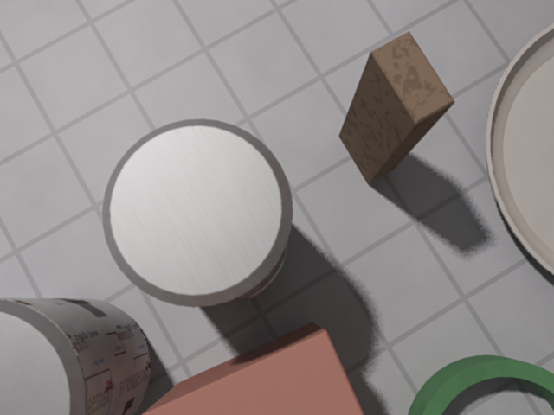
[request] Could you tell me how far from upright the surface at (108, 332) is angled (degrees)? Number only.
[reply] 0
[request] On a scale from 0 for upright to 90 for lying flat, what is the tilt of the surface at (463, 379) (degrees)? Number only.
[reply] 90
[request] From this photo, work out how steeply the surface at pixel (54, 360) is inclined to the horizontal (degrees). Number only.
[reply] 2
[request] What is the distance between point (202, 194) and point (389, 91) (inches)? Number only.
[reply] 3
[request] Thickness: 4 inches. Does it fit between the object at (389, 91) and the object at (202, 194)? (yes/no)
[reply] no
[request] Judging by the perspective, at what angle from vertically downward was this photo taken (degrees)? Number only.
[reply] 9
